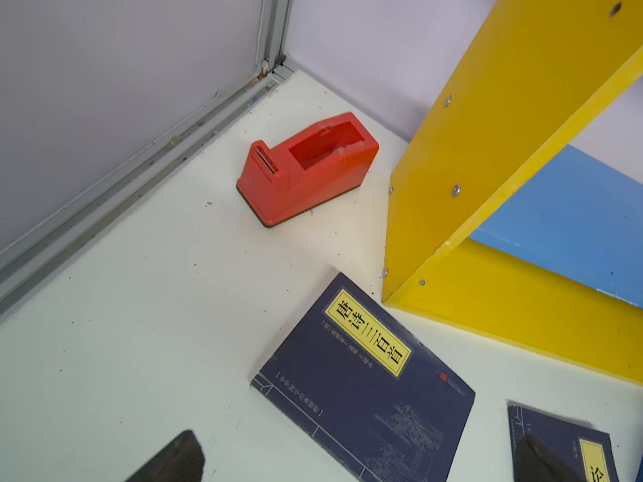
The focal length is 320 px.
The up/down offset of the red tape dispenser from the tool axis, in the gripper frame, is 0.018 metres up.
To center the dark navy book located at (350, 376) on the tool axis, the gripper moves 0.006 metres left and 0.140 metres down.
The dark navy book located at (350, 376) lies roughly 0.216 metres from the fingertips.
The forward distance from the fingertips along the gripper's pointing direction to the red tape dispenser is 0.286 metres.
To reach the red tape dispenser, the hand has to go left.
